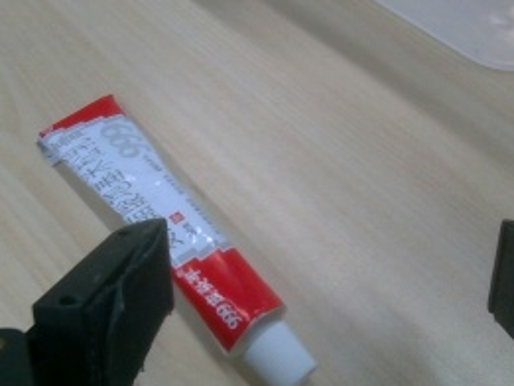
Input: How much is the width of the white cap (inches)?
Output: 0.7 inches
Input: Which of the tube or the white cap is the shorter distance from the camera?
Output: The white cap
